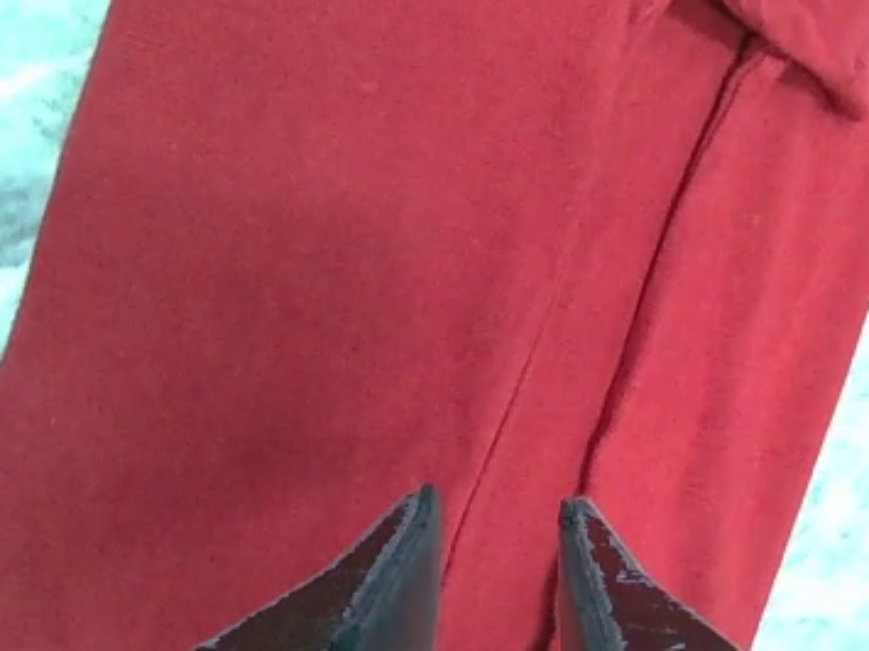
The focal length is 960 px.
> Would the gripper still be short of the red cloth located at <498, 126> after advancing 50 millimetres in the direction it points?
Yes
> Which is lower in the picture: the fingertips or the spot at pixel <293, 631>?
The spot at pixel <293, 631>
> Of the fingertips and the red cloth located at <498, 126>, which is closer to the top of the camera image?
The red cloth located at <498, 126>
